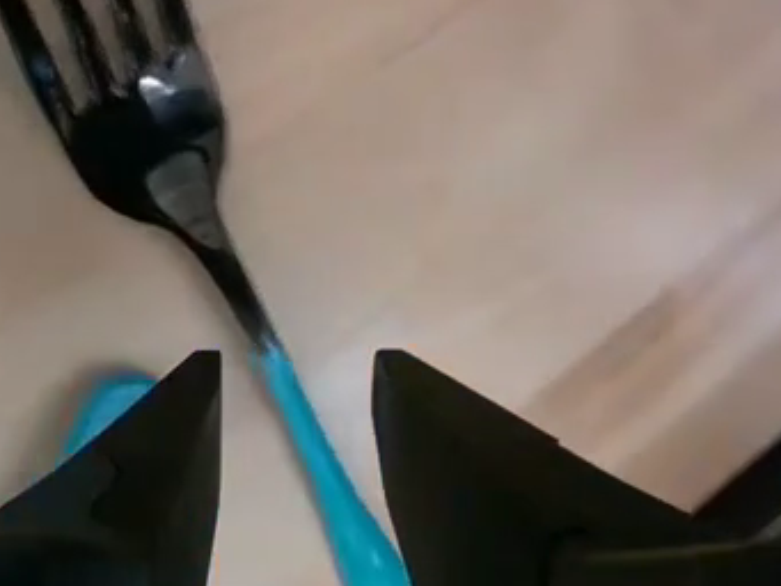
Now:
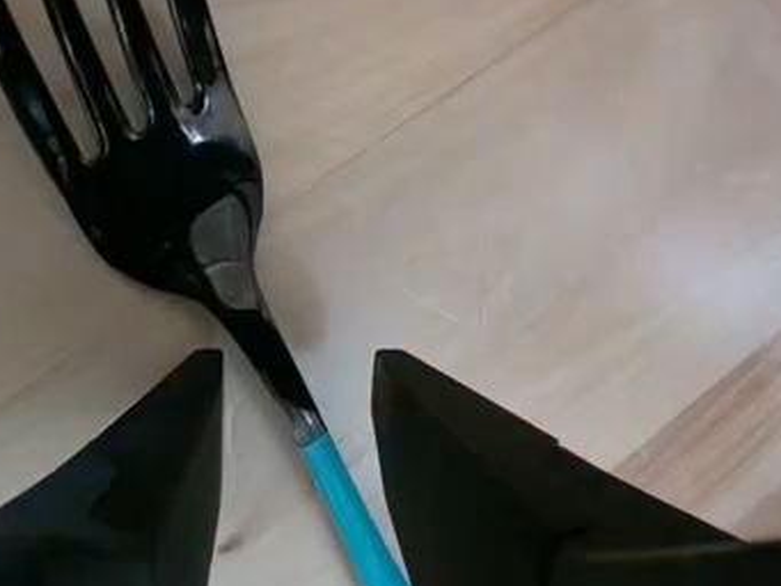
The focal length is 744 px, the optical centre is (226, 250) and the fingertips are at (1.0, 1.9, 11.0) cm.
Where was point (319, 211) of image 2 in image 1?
[275, 154]
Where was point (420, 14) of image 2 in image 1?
out of view
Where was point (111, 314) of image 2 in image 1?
[96, 241]
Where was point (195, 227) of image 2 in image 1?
[169, 166]
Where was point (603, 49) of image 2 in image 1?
[522, 21]
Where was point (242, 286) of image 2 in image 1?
[208, 223]
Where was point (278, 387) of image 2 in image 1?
[237, 307]
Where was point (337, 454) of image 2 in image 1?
[289, 368]
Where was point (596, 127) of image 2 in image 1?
[518, 88]
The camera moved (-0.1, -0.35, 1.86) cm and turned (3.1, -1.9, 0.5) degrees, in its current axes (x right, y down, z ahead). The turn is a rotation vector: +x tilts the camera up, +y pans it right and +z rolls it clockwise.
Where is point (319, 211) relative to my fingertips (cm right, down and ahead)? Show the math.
Same point in image 1: (275, 154)
Lens distortion: small
With the camera's turn undone = (275, 154) rotated by (-3.1, 1.9, -0.5) degrees = (299, 194)
Shift in x = 299 - 319 = -20 px
Pixels from centre = 299 - 226 = 73 px
Depth = (focal length · move right - pixels from centre · move ahead) / shift = (744 · (-0.1) - 73 · 1.86) / (-20) = (-74.4 - 135.78) / (-20) = -210.18 / (-20) = 10.5 cm
Right of the camera = (x - centre x) · depth / focal length = (319 - 226) · 10.5 / 744 = 1.3 cm
Down from the camera = (y - centre y) · depth / focal length = (211 - 250) · 10.5 / 744 = -0.6 cm
From the fingertips = (right, down, depth) - fingertips = (1.3, -0.6, 10.5) - (1.0, 1.9, 11.0) = (0.3, -2.5, -0.5) cm
Between the fingers? no
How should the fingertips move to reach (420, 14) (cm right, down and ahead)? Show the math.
Same point in image 1: out of view, so can't triangulate
Depth by eye ≈ 10.5 cm
Right of the camera = (x - centre x) · depth / focal length = (420 - 226) · 10.5 / 744 = 2.7 cm
Down from the camera = (y - centre y) · depth / focal length = (14 - 250) · 10.5 / 744 = -3.3 cm
From the fingertips = (right, down, depth) - fingertips = (2.7, -3.3, 10.5) - (1.0, 1.9, 11.0) = (1.7, -5.2, -0.5) cm
Between the fingers? no
